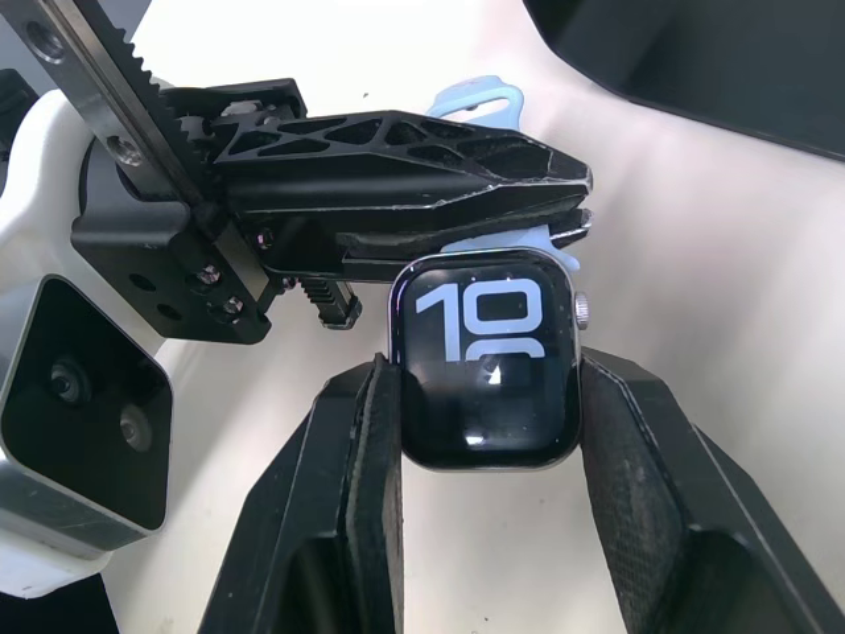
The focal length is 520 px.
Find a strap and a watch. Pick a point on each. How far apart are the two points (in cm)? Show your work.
Strap: at (475, 98), depth ≈ 12.3 cm
Watch: at (487, 359), depth ≈ 9.0 cm
Difference in the image plane ≈ 6.0 cm
Depth difference = 12.3 − 9.0 = 3.3 cm
Total distance = √(difference in the image plane² + depth difference²) = √(6.0² + 3.3²) = 6.8 cm
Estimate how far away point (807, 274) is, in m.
0.118
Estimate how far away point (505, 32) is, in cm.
20.6
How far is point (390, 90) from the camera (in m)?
0.242
